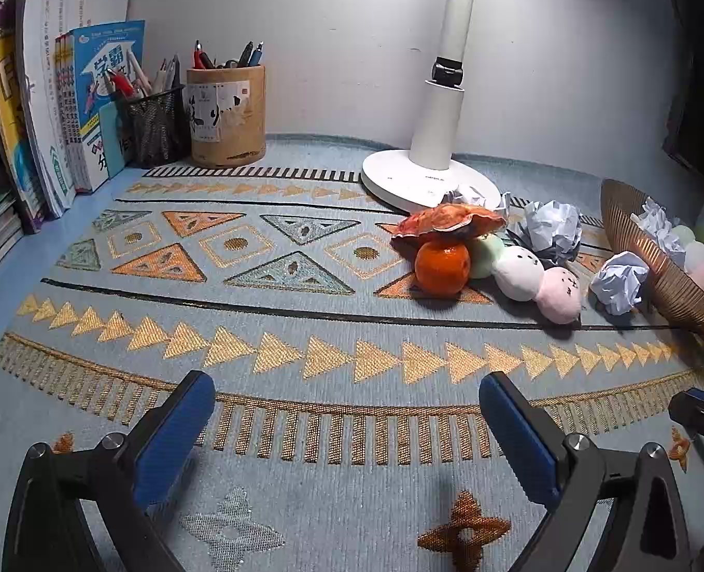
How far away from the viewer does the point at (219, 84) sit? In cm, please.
26.9 cm
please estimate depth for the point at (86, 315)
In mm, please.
163 mm
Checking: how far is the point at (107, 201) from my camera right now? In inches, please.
10.7 in
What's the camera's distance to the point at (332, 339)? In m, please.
0.180 m
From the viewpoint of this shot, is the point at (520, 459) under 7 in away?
Yes
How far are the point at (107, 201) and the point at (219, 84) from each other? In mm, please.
181 mm
